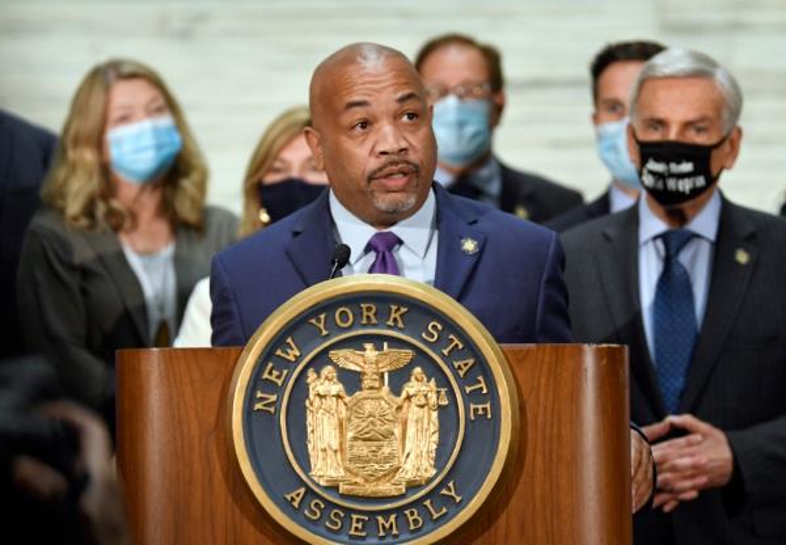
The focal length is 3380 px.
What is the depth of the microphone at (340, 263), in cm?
526.2
